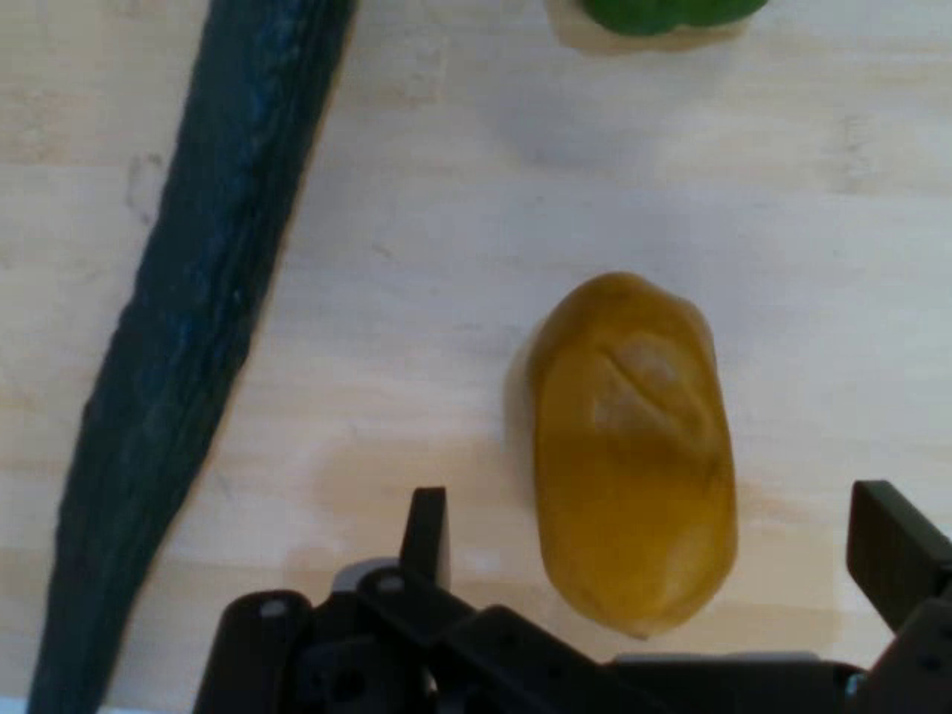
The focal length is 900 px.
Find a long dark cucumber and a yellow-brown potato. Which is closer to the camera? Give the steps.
Long dark cucumber: at (186, 357), depth ≈ 24.8 cm
Yellow-brown potato: at (637, 446), depth ≈ 22.0 cm
Depths: 22.0 < 24.8
Closer: yellow-brown potato
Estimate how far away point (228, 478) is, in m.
0.28
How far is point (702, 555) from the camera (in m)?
0.22
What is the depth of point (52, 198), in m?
0.30
